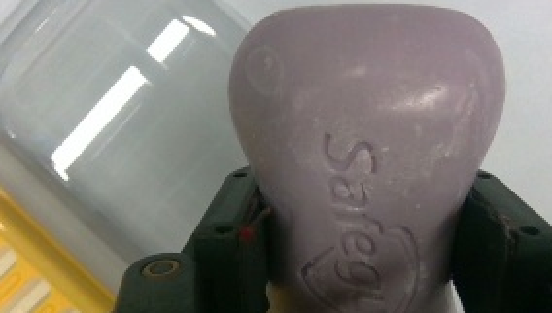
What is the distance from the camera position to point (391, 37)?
67mm

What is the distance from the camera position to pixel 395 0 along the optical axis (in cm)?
16.3

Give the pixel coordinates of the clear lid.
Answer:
[102,107]

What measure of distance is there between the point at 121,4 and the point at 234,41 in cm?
4.4

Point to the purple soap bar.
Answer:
(364, 214)

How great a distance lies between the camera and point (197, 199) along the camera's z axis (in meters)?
0.17

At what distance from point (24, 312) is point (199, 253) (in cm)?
13.7

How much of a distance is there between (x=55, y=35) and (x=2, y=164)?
2.03 inches

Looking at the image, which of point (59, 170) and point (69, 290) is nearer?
point (69, 290)

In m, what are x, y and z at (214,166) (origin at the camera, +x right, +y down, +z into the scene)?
(-0.024, 0.004, 0.171)

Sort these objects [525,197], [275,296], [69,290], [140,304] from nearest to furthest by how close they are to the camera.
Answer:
[140,304] → [275,296] → [69,290] → [525,197]

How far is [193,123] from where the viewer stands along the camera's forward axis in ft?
0.56

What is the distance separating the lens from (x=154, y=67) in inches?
6.69

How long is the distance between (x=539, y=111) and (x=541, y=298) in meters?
0.12

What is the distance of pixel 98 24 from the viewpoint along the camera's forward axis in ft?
0.56

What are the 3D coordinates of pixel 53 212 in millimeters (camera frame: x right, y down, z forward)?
(-80, 21, 161)

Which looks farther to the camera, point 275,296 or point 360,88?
point 275,296

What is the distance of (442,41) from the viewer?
0.216 feet

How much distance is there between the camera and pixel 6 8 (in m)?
0.17
